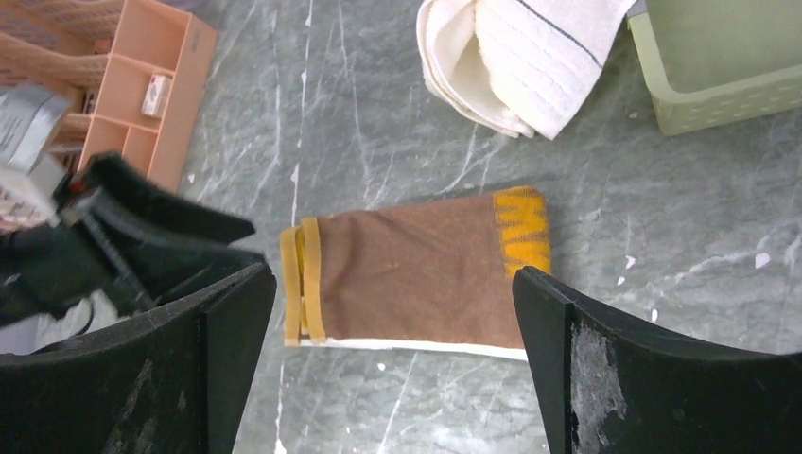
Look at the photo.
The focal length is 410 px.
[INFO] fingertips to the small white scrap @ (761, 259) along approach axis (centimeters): 7.7
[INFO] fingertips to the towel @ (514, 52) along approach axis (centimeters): 24.0
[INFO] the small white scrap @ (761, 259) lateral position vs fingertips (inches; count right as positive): +9.5
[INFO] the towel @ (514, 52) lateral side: right
